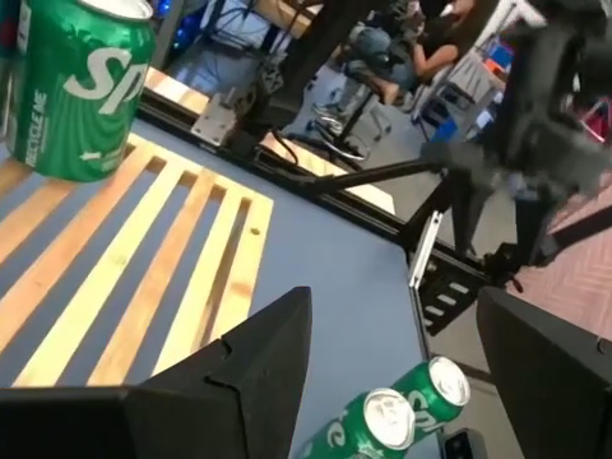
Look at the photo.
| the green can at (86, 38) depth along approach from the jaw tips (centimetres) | 14.0 |
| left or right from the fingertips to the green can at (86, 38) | left |
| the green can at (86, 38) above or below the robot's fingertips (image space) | above |
